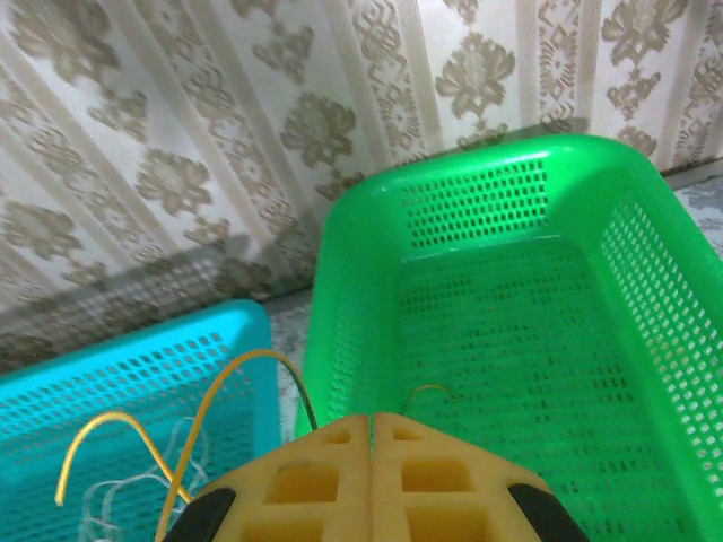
<question>Estimate the distance between the camera and the point at x=308, y=206. Give it in cm. Format: JSON</question>
<answer>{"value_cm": 43.9}</answer>
<question>Find the distance between the point at x=85, y=183 and the camera. Give it in cm. Format: JSON</question>
<answer>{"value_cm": 38.7}</answer>
<question>how much farther is the point at x=206, y=128 compared to the point at x=313, y=499
Give it in cm. Format: JSON</question>
<answer>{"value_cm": 29.6}</answer>
<question>Camera distance of the teal basket at x=137, y=340 in cm? Format: JSON</question>
<answer>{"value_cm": 35.3}</answer>
<question>Would you say the green basket at x=340, y=226 or the point at x=313, y=378 is farther from the camera? Format: JSON</question>
<answer>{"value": "green basket at x=340, y=226"}</answer>
